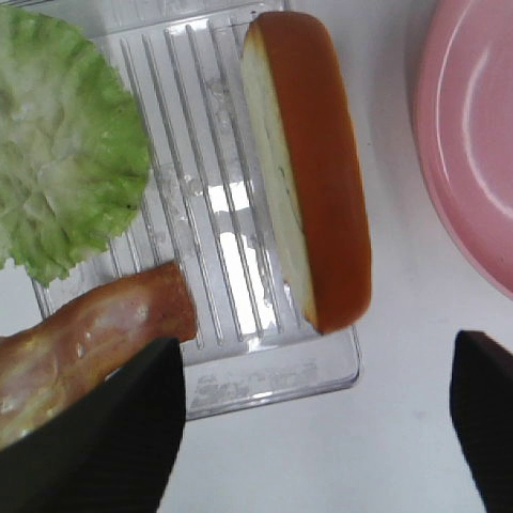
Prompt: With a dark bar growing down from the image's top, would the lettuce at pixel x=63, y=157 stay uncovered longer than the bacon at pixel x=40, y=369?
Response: No

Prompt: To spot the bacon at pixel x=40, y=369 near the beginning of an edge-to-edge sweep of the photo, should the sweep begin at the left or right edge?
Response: Left

